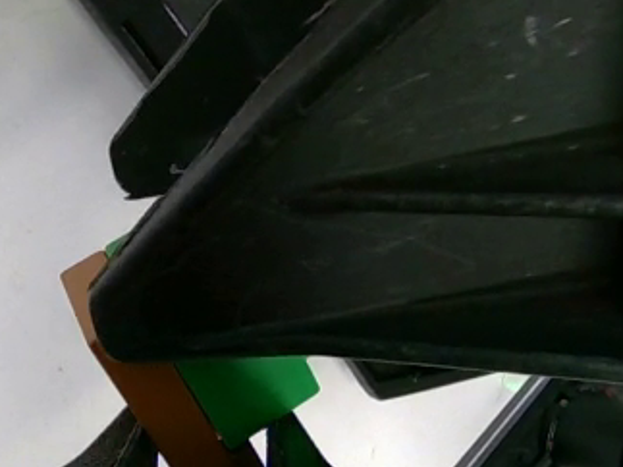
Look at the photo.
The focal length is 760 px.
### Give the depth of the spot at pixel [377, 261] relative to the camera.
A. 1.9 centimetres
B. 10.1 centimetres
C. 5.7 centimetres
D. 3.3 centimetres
B.

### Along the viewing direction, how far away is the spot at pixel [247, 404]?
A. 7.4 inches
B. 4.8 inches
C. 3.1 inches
B.

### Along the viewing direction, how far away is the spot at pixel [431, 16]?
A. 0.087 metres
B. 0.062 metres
A.

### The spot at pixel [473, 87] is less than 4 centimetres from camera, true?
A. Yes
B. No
B.

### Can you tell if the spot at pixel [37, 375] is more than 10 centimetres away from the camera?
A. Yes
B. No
A.

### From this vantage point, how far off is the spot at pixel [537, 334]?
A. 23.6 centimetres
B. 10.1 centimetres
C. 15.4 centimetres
B.

